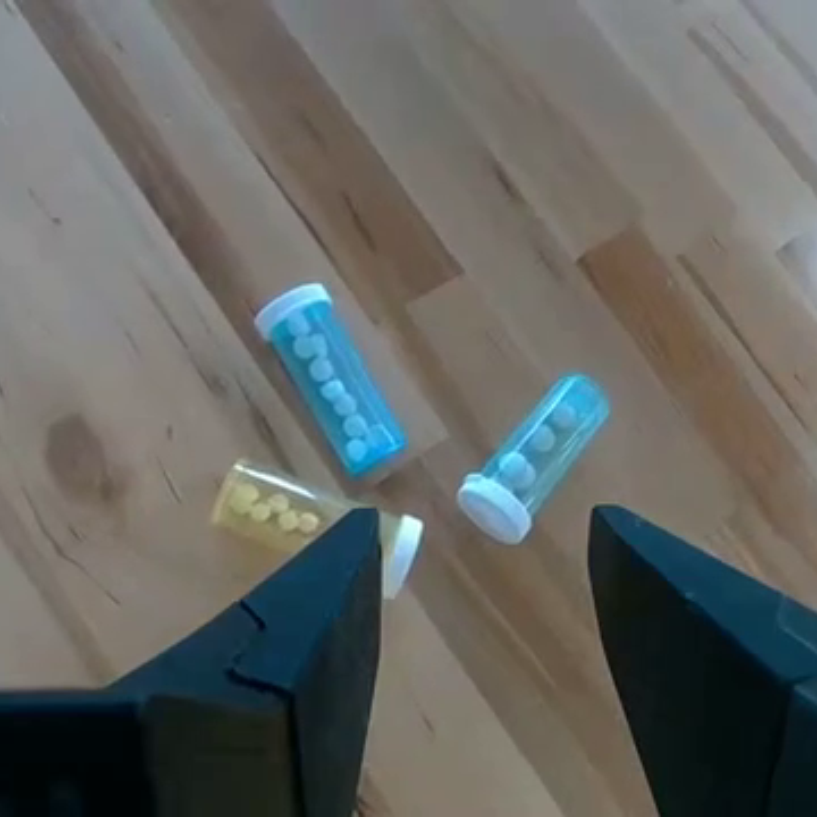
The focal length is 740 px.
Q1. Would pulling the white-capped light blue bottle at pixel [300, 325] toward the white cap at pixel [495, 511] mean dragging it to the left in the image?
A1. no

Q2. Printed on a clear overhead transparency and flipped over, which side of the white cap at pixel [495, 511] would the white-capped light blue bottle at pixel [300, 325] show up on, right or left?
A2. right

